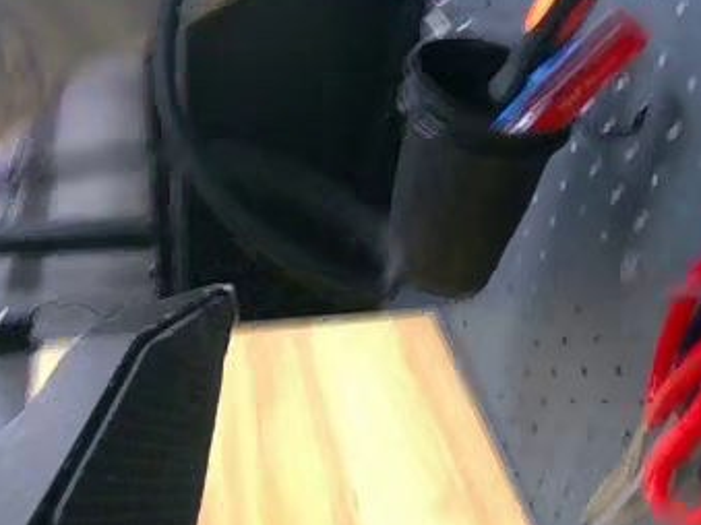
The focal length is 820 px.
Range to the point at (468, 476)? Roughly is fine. The depth is 529 millimetres.
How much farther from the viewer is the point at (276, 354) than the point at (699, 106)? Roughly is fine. The gap is 295 millimetres.
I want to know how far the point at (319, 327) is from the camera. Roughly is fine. It's 640 millimetres away.
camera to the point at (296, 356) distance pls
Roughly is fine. Around 612 millimetres.
